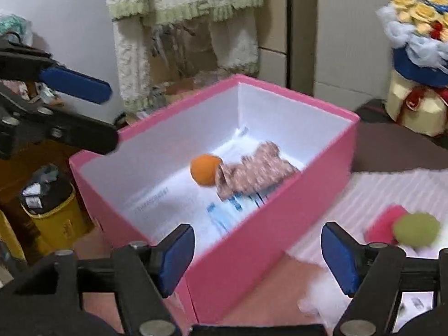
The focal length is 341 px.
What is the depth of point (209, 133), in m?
0.51
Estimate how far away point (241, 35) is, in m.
1.29
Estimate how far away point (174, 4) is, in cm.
97.6
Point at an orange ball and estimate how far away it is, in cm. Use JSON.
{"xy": [205, 169], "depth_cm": 45.0}
